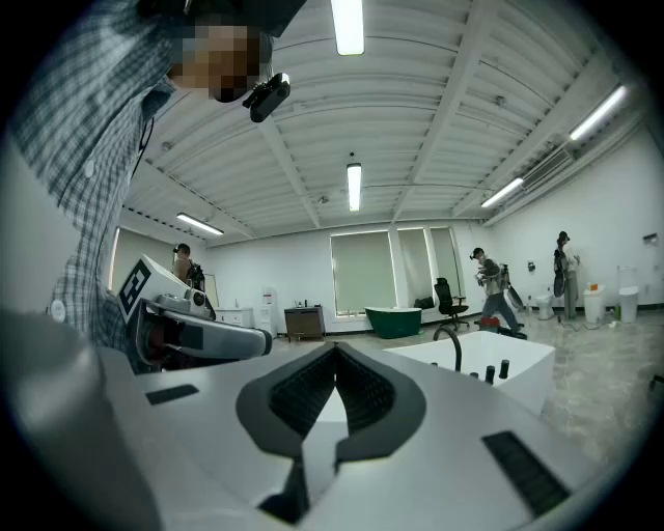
Question: Roughly how much farther back than pixel <331, 174> is pixel <346, 238>?
(a) 1.80 meters
(b) 2.66 meters
(c) 1.21 meters
Answer: a

Question: What's the depth of pixel <443, 343> in this frame?
(a) 1.09 meters
(b) 0.57 meters
(c) 2.09 meters
Answer: a

Question: How far is pixel <260, 207> from me, looking through this camera?
(a) 3.08 meters
(b) 4.87 meters
Answer: a

Question: Estimate the distance between the camera and pixel <236, 145>.
(a) 1.51 meters
(b) 0.60 meters
(c) 0.95 meters
(d) 0.38 meters
Answer: a

Question: From this vantage point, how far off is pixel <469, 204>?
(a) 2.93 meters
(b) 2.09 meters
Answer: a

Question: Give the 3D distance separating pixel <443, 343> and pixel <331, 174>.
(a) 2.70 meters
(b) 1.88 meters
Answer: a

Question: Give me the range from the camera to pixel <405, 245>.
(a) 1.38 meters
(b) 6.88 meters
(c) 2.35 meters
(d) 4.02 meters
Answer: d

